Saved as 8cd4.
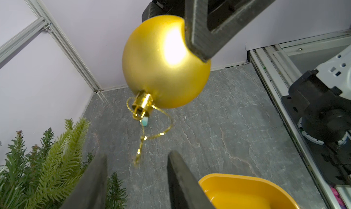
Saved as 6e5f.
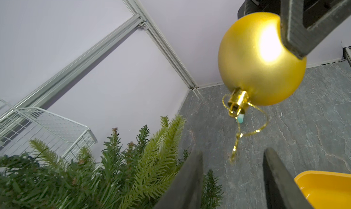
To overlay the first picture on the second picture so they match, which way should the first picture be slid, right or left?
right
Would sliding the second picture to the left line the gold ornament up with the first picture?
yes
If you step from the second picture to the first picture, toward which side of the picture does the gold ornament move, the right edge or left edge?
left edge
